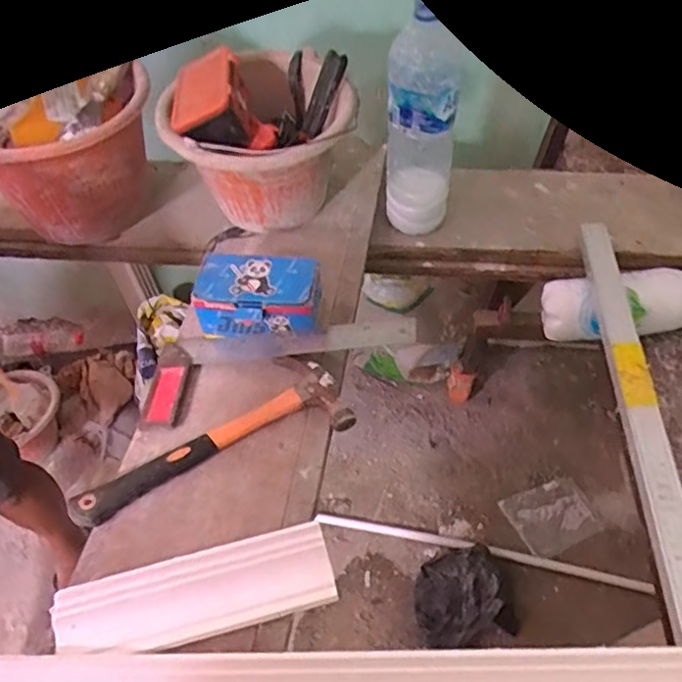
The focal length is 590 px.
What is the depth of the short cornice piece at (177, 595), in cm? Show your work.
Edge pixels: (53, 635), (329, 559)
True size: about 25.0 cm
Size in the image = sqrt((329 - 53)^2 + (635 - 559)^2) = 286 px
Depth = focal length * true size / size in the image = 590 * 25.0 / 286 = 51.6 cm
